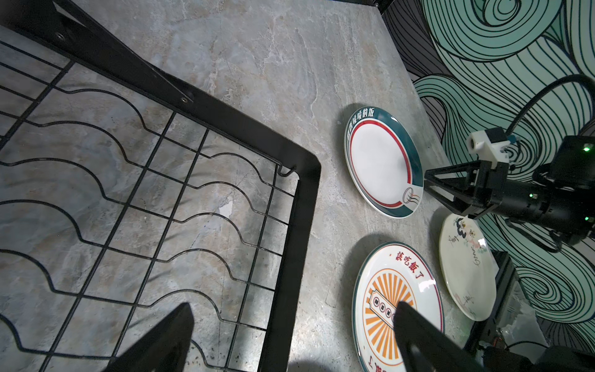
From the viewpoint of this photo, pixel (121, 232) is 18.9 centimetres away.
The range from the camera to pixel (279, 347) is 18.7 centimetres.
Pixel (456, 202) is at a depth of 36.0 centimetres.
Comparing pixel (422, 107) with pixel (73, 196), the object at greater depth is pixel (422, 107).
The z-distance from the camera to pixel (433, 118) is 58.6 centimetres.
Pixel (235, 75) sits 29.4 centimetres from the camera.
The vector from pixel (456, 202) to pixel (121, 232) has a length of 47.1 centimetres.
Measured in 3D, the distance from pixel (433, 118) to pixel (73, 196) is 73.6 centimetres.
